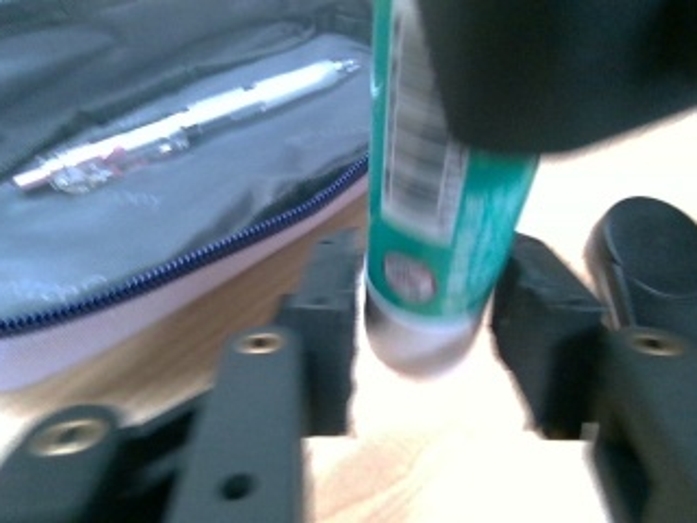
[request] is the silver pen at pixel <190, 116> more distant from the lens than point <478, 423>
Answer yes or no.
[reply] yes
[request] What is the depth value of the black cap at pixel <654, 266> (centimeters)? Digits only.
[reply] 17.1
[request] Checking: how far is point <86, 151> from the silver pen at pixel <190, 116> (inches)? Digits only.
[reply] 1.6
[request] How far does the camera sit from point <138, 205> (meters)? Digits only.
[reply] 0.171
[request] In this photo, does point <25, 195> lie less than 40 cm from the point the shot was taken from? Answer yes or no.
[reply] yes
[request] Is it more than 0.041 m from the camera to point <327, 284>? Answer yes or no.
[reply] yes
